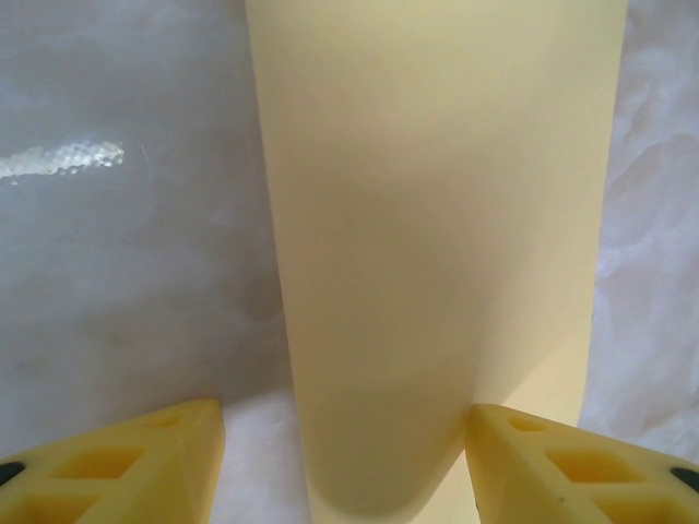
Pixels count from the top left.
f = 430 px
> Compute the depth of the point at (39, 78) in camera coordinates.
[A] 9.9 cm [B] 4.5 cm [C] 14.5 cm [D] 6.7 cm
D
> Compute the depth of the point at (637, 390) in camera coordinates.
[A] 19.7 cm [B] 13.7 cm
B
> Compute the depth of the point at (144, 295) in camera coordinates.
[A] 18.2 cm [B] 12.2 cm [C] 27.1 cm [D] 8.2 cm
D
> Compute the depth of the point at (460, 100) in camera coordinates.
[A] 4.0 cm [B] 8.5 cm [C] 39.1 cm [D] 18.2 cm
B
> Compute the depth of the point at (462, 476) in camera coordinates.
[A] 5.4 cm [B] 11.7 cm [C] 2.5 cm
B
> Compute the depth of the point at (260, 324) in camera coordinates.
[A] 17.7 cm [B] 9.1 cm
B
